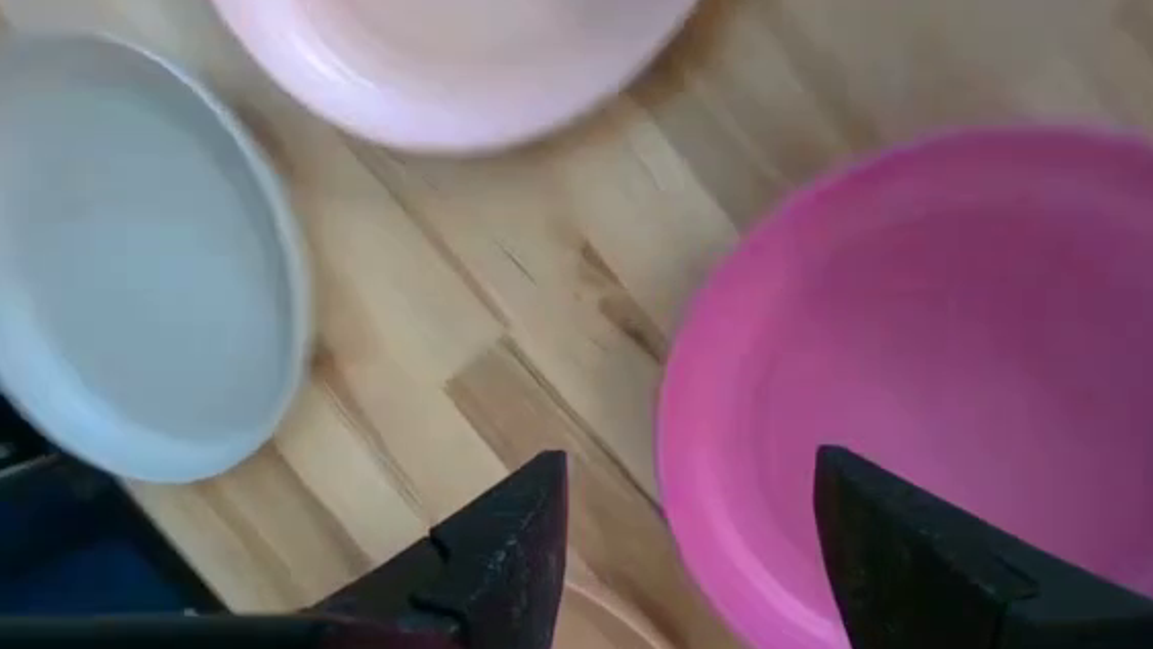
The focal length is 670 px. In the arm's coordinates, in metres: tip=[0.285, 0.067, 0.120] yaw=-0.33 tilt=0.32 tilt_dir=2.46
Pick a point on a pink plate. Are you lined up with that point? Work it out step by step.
Pink plate: at (984, 318)
Where the gripper would land: (772, 331)
Error right in the picture ≈ 0.066 m
Error up in the picture ≈ 0.007 m
Picture right, in the arm's axes = (cos(yaw), sin(yaw)) = (cos(-0.33), sin(-0.33)) = (0.946, -0.324)
Picture up, in the arm's axes = (-sin(yaw), cos(yaw)) = (0.324, 0.946)
Move = error right × picture right + error up × picture up = 0.066 × (0.946, -0.324) + 0.007 × (0.324, 0.946) = (0.065, -0.015) m
New position = tip + move = (0.285, 0.067) + (0.065, -0.015) = (0.350, 0.052) m
Length of the move = √(0.065² + (-0.015)²) = 0.067 m
Lined up (within 0.02 m)? 0.067 ≥ 0.02, so no
